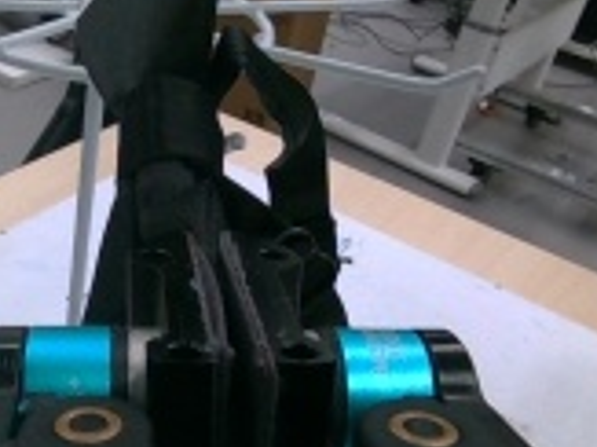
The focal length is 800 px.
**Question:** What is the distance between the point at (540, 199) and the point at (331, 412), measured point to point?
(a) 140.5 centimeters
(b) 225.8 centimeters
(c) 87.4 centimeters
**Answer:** b

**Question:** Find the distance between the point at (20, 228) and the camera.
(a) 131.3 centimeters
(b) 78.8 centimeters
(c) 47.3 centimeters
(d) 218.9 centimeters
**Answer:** c

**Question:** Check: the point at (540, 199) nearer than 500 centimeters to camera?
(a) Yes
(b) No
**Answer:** a

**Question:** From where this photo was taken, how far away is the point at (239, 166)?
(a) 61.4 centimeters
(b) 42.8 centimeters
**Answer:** a

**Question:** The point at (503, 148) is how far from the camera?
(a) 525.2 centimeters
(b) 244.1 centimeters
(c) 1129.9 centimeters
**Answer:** b

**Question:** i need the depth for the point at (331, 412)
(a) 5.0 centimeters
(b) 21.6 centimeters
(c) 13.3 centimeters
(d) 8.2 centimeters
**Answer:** d

